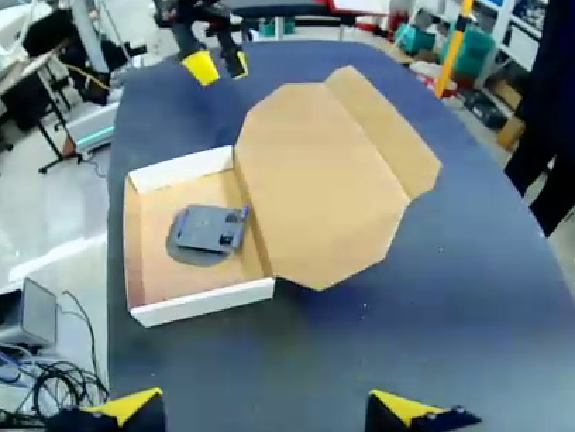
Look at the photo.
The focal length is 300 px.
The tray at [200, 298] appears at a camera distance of 25 cm.
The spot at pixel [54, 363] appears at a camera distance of 73 cm.
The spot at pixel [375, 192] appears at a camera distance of 25 cm.
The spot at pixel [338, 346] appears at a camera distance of 27 cm.
